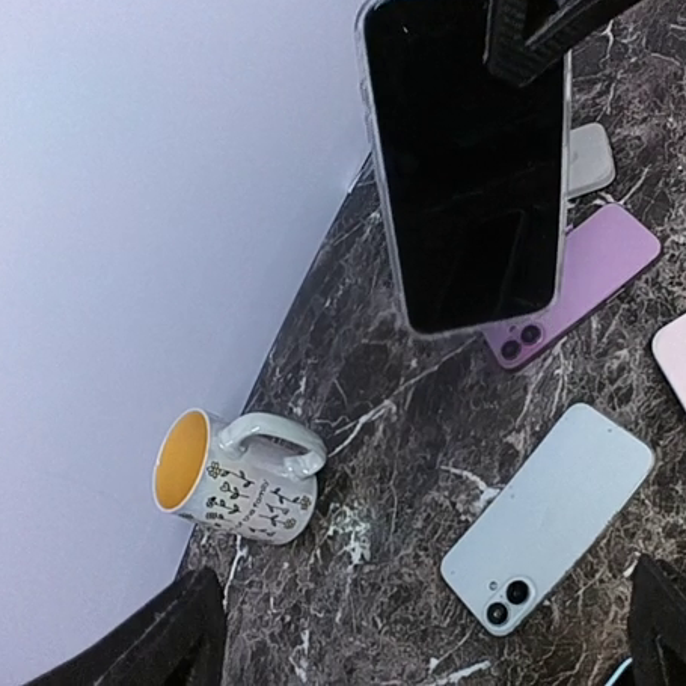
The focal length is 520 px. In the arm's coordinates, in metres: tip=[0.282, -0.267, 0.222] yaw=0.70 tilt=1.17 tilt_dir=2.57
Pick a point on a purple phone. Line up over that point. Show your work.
Purple phone: pixel (611, 249)
Going straight down, the gripper lands at: (651, 616)
Gap right in the picture ≈ 0.030 m (as if seen from straight overhead; perspective puts the point's pixel left of the landing spot)
Gap up in the picture ≈ 0.245 m
Picture right, in the arm's axes = (cos(yaw), sin(yaw)) = (cos(0.70), sin(0.70)) = (0.765, 0.644)
Picture up, in the arm's axes = (-sin(yaw), cos(yaw)) = (-0.644, 0.765)
Move = gap right × picture right + gap up × picture up = 0.030 × (0.765, 0.644) + 0.245 × (-0.644, 0.765) = (-0.135, 0.207) m
Target = tip + move = (0.282, -0.267) + (-0.135, 0.207) = (0.147, -0.060) m
Length of the move = √((-0.135)² + 0.207²) = 0.247 m
Lined up before the move (within 0.02 m)? 0.247 ≥ 0.02, so no
